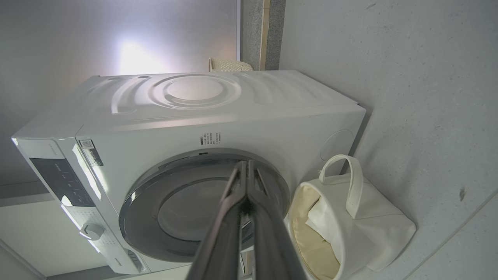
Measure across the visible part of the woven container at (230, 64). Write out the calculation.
Actual span ≈ 20.1 cm
Edges: (208, 64), (249, 64)
Span in pixels = 249 - 208 = 41 px
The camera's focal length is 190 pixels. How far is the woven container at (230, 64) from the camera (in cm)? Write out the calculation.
Distance from the camera = focal length · actual span / span in pixels = 190 · 20.1 / 41 = 93.1 cm
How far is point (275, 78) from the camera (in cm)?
65.7
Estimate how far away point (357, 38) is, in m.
0.505
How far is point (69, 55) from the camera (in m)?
0.902
